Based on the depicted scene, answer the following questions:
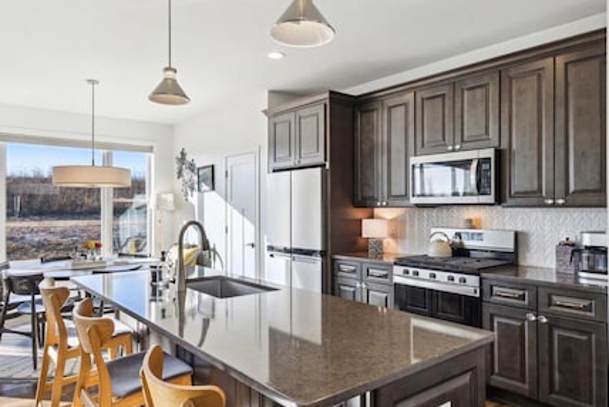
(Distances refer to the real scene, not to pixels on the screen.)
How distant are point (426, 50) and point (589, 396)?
2.79m

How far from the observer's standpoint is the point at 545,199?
3.09 meters

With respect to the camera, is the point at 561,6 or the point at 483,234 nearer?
the point at 561,6

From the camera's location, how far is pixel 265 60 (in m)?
4.09

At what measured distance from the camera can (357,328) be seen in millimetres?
1688

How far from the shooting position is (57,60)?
13.3ft

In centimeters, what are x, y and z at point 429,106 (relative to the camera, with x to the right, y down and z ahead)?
(105, -82, 383)

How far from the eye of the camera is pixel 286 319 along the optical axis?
5.91 ft

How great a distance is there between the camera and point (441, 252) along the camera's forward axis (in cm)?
374

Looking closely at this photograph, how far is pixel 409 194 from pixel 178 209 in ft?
14.1

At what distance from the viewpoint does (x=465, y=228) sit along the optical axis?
389 cm

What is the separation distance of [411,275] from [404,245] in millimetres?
895

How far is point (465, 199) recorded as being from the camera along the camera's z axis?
3.49 meters

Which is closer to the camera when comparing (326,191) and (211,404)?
(211,404)

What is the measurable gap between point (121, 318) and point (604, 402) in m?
2.98

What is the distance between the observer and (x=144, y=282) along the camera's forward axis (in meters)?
2.63

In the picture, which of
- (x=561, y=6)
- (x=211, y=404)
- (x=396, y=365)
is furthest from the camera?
(x=561, y=6)

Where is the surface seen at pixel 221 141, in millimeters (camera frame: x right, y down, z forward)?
(-1138, -840, 6115)

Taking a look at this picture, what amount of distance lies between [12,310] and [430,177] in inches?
159

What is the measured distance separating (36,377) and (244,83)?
333 centimetres

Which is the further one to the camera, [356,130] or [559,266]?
[356,130]

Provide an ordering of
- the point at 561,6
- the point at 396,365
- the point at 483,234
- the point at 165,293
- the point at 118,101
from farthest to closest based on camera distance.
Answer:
the point at 118,101 > the point at 483,234 > the point at 561,6 > the point at 165,293 > the point at 396,365

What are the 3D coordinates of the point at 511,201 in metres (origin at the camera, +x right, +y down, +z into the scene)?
(1.51, -0.01, 3.30)
